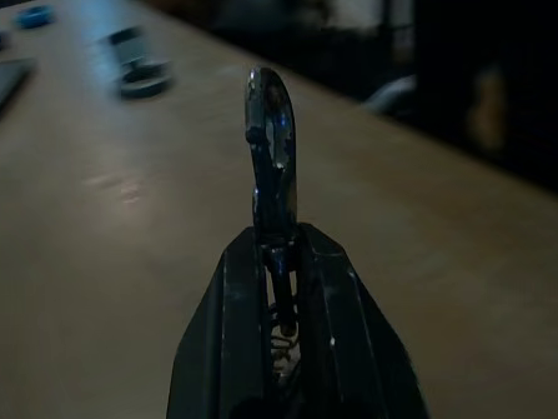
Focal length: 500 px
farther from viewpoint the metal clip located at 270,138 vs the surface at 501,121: the surface at 501,121
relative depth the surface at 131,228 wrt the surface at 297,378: 254 millimetres
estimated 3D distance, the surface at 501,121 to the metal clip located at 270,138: 944 millimetres
